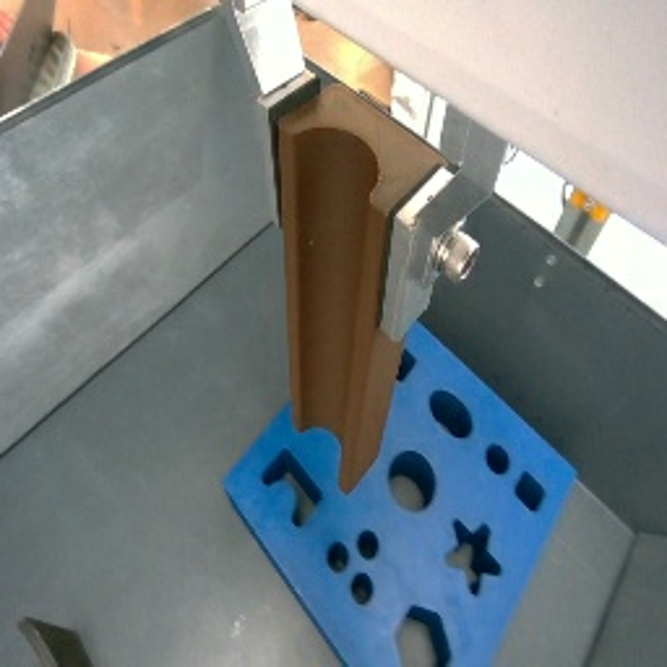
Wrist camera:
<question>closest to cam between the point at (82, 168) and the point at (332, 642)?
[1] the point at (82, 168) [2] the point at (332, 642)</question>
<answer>2</answer>
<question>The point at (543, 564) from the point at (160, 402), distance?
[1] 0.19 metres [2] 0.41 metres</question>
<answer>2</answer>
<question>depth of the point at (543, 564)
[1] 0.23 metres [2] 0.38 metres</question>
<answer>2</answer>
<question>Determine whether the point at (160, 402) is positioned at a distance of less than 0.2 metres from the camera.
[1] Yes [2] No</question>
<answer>2</answer>
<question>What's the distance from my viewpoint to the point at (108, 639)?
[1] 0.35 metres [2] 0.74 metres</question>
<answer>1</answer>
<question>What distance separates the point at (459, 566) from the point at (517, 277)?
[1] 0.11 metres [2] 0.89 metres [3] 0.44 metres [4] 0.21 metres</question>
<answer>4</answer>
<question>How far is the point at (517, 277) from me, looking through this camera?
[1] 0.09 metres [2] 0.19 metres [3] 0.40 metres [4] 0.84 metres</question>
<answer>3</answer>
